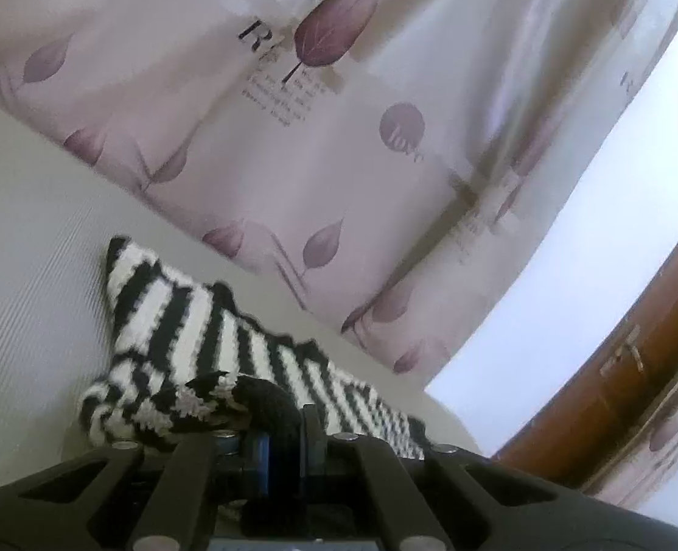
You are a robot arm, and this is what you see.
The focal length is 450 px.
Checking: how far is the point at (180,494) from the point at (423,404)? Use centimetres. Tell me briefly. Around 84.2 centimeters, point to point.
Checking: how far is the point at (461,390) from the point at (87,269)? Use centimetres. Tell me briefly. Around 84.1 centimeters, point to point.
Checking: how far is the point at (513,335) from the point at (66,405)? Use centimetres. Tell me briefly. Around 91.0 centimeters, point to point.
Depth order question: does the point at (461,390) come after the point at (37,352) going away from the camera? yes
